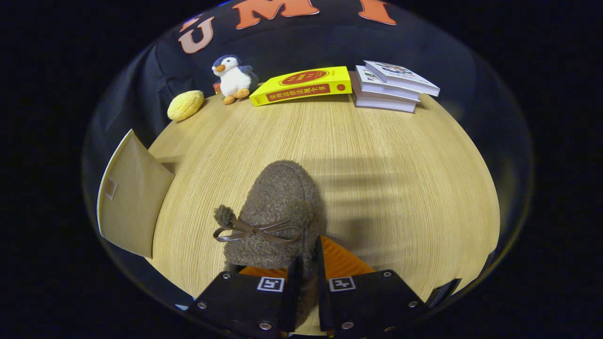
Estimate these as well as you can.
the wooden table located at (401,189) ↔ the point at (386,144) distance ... 9.4 centimetres
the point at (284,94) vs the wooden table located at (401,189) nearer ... The wooden table located at (401,189)
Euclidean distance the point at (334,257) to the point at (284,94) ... 37.0 centimetres
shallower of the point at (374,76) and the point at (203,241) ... The point at (203,241)
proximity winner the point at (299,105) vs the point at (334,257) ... The point at (334,257)
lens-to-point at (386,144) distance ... 22.8 centimetres
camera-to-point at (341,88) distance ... 27.7 centimetres
